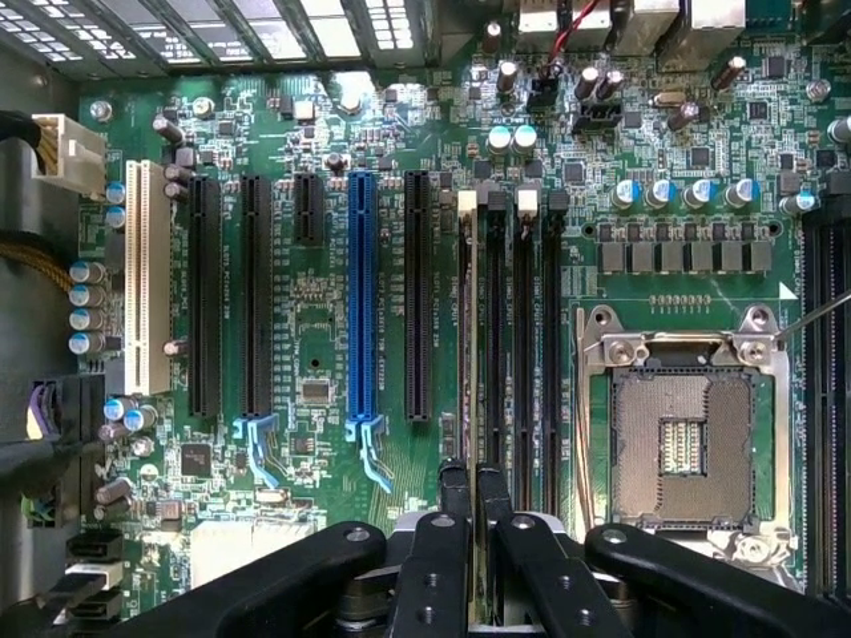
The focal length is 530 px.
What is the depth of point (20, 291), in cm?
18.5
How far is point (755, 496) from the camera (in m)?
0.19
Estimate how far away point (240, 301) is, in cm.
20.0
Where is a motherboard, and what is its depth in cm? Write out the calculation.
Pixel: (382, 273)
Edges: (80, 329), (803, 299)
Apparent size = √((803 − 80)² + (329 − 299)²) = 724 px
Actual size ≈ 26.8 cm
Depth = focal length × actual size ÷ apparent size = 530 × 26.8 ÷ 724 = 19.6 cm
